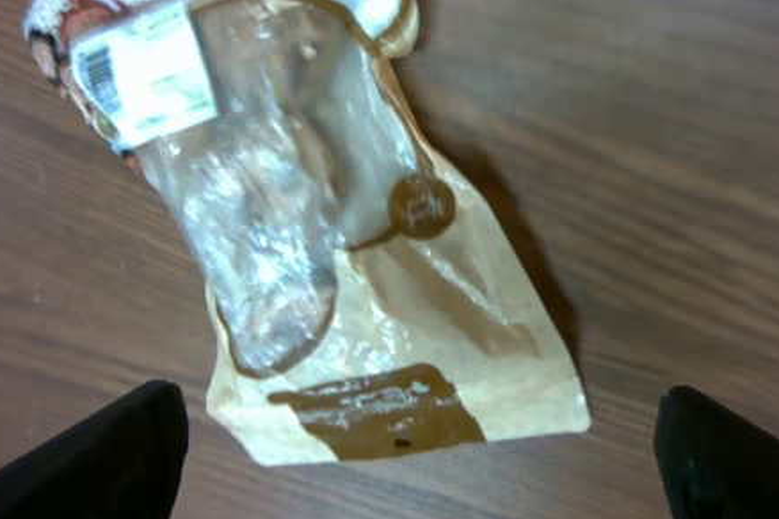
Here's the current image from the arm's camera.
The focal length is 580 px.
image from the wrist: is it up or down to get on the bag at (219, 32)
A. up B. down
A
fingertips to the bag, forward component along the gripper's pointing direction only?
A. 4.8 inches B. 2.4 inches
A
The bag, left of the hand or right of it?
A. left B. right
A
